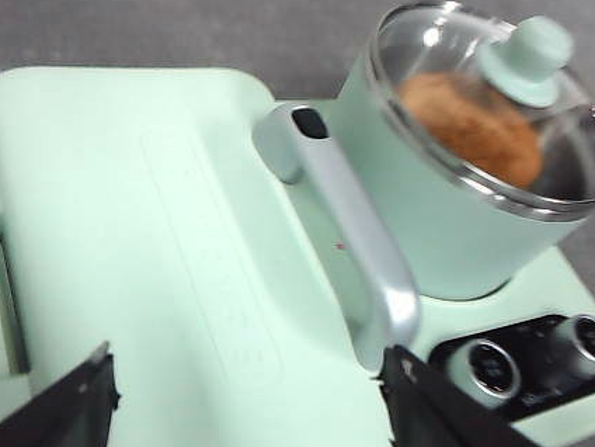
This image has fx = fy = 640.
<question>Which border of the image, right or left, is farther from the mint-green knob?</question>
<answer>left</answer>
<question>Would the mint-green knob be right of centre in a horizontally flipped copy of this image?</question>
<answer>no</answer>
